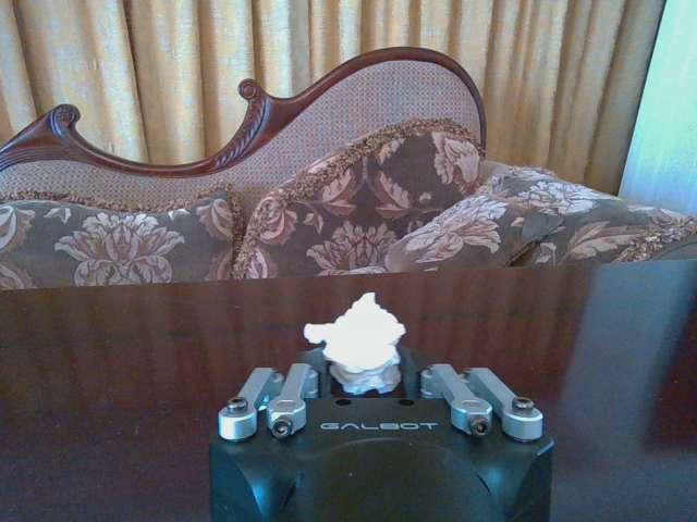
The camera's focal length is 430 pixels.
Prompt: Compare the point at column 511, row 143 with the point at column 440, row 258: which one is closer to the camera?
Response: the point at column 440, row 258

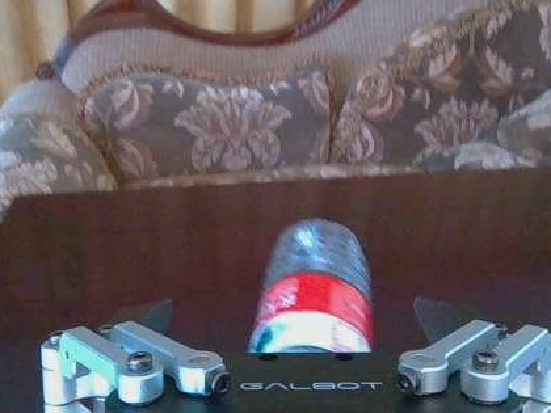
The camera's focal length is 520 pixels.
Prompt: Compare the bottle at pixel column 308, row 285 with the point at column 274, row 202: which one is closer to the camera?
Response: the bottle at pixel column 308, row 285

